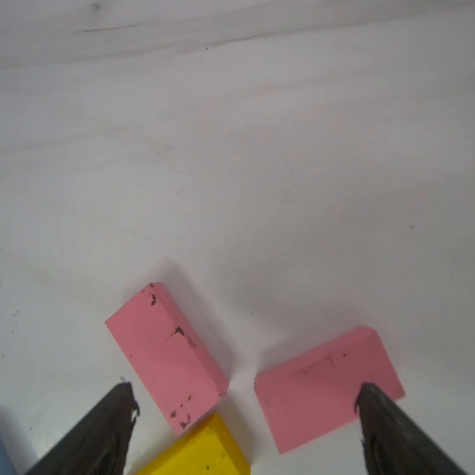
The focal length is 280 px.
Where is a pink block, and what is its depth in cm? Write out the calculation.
Position in the image: (186, 382)
Endpoints: (129, 300), (206, 413)
Size in pixels = sqrt((206 - 129)**2 + (413 - 300)**2) = 137 px
Physical size ~ 6.1 cm
Distance from the camera = focal length * physical size / size in pixels = 280 * 6.1 / 137 = 12.5 cm
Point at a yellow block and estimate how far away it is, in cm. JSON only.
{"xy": [200, 472], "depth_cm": 12.6}
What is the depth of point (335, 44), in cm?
16.1
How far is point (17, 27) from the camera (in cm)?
17.7
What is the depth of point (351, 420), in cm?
12.5
